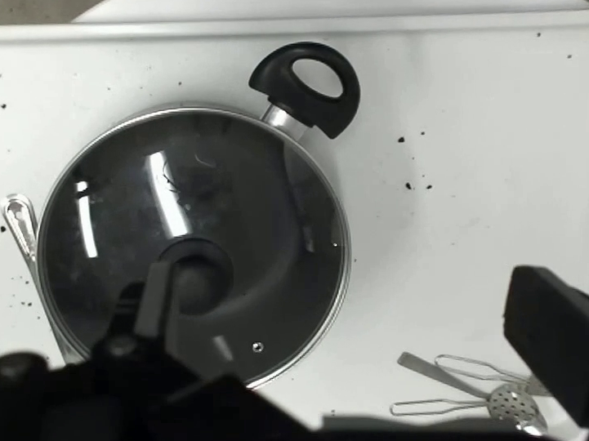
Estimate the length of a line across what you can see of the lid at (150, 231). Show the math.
Actual size: about 24.7 cm
Endpoints: (45, 213), (346, 266)
Size in pixels = sqrt((346 - 45)^2 + (266 - 213)^2) = 306 px
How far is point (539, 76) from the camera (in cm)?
54.5
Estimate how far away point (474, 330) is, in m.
0.63
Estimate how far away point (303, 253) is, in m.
0.53
